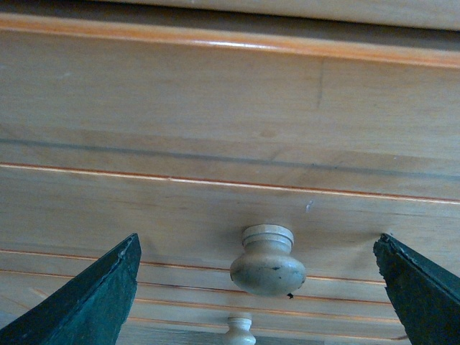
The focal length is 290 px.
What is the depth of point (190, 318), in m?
0.218
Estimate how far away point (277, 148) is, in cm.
6.7
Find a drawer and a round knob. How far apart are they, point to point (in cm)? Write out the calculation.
Drawer: at (180, 200), depth ≈ 8.7 cm
Round knob: at (267, 259), depth ≈ 8.7 cm
Gap across the image ≈ 3.2 cm
Depth gap = 8.7 - 8.7 = 0.0 cm
Total distance = √(gap across the image² + depth gap²) = √(3.2² + 0.0²) = 3.2 cm
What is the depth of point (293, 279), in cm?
8.9
